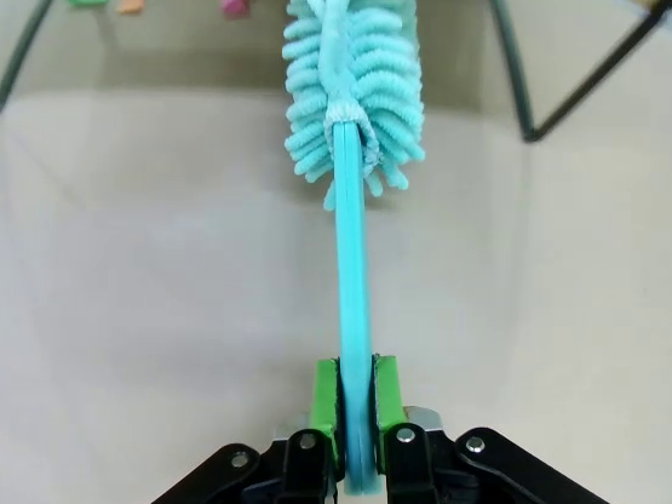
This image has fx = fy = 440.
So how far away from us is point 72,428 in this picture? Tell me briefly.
Looks like 21.2 centimeters.
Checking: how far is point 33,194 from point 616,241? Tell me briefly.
Close to 41.3 centimeters.
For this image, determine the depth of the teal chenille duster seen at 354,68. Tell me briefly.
About 16.6 centimeters from the camera.
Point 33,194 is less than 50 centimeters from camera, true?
Yep.
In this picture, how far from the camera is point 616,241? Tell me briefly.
Roughly 28.2 centimeters from the viewpoint.
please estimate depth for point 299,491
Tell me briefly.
I'd estimate 8.9 centimeters.
